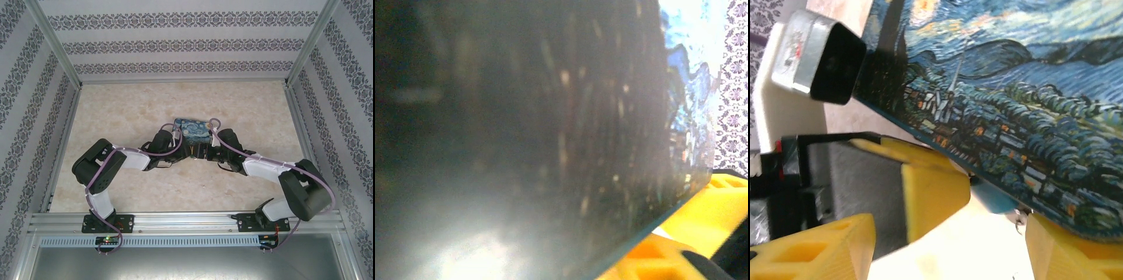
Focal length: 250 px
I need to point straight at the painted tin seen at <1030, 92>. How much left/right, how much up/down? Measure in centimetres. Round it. right 3 cm / up 5 cm
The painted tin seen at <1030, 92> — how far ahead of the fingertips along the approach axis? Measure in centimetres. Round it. about 1 cm
